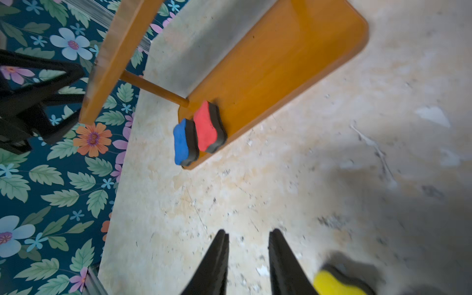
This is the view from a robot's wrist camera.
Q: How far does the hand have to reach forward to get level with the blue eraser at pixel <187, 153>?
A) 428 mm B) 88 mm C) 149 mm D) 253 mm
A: C
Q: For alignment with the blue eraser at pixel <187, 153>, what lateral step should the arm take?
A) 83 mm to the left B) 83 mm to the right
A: A
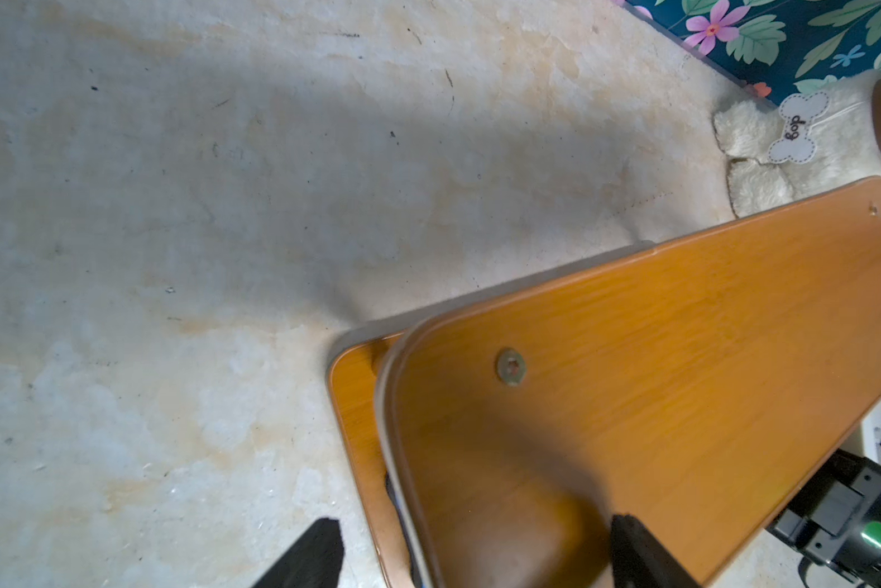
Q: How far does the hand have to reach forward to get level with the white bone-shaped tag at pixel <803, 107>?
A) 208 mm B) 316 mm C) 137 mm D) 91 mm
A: B
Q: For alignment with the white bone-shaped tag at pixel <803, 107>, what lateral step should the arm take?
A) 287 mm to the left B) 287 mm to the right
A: B
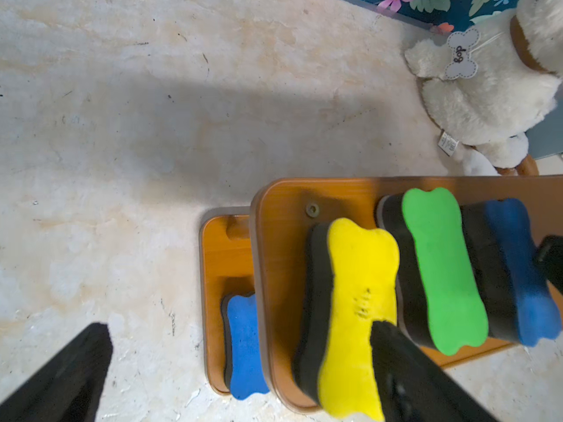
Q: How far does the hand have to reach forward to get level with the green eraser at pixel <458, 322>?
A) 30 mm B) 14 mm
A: A
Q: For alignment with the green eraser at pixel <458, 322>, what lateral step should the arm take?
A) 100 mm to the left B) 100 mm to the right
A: B
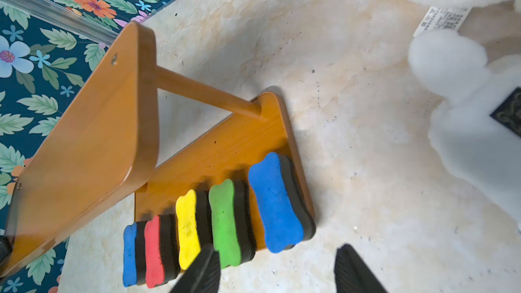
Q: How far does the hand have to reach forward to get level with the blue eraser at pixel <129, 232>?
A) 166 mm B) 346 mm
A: A
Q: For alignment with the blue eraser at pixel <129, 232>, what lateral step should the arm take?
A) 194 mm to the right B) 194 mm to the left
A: B
